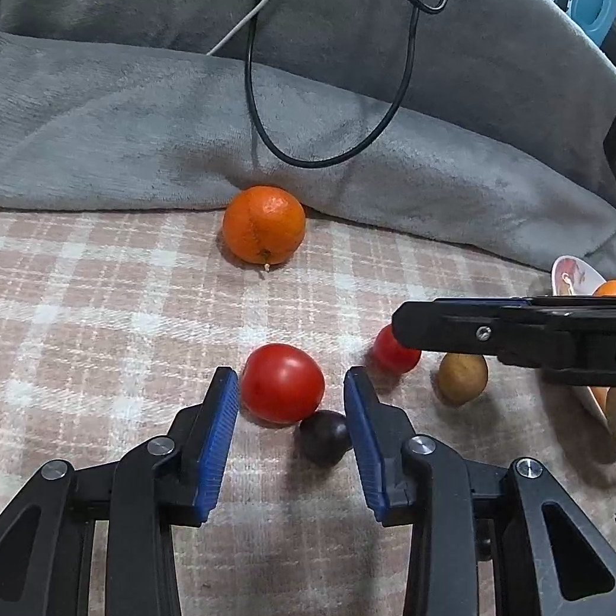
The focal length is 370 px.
Which is nearer in depth, the red tomato at 280,382 or the orange at 263,222?
(1) the red tomato
(2) the orange
1
Exceeds 90 millimeters in width: the orange at 263,222?
(1) Yes
(2) No
2
If you measured straight from the red tomato at 280,382 to the grey blanket at 7,121 with a ruler, what would you get?
(1) 343 millimeters
(2) 192 millimeters
(3) 614 millimeters
(4) 108 millimeters
2
Give me the range from the camera to the grey blanket at 7,121.
(1) 136 millimeters
(2) 558 millimeters
(3) 276 millimeters
1
